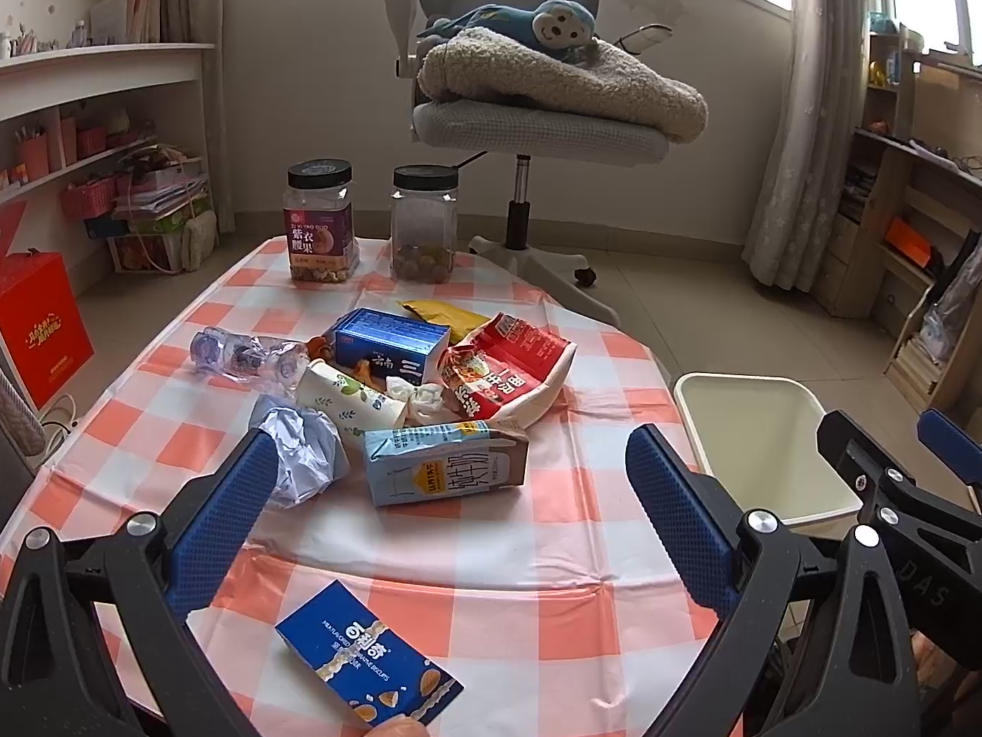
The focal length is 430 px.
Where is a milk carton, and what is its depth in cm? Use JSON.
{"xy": [446, 472], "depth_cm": 30.6}
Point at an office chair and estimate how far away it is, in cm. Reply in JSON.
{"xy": [532, 128], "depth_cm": 63.3}
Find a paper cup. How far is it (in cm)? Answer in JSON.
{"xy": [350, 403], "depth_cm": 32.1}
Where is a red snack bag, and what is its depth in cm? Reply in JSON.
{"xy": [504, 363], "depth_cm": 40.8}
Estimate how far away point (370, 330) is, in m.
0.45
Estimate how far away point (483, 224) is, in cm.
151.6
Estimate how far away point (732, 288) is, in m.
1.30
